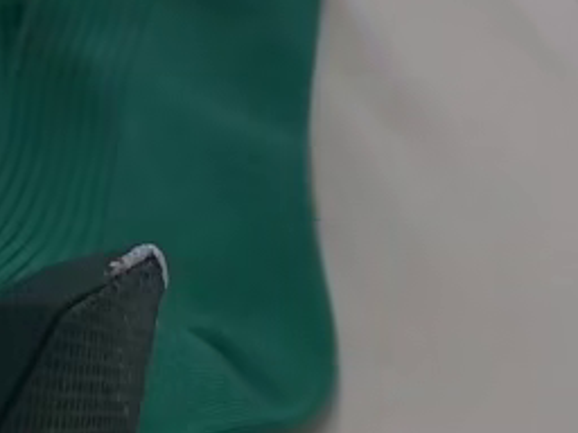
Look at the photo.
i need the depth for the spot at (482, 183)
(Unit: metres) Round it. 0.22 m
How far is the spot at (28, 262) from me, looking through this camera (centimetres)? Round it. 19 cm
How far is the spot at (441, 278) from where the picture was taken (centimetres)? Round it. 21 cm
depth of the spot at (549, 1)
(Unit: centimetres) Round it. 27 cm
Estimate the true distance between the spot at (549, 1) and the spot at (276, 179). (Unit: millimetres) 117 mm
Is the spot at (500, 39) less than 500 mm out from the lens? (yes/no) yes
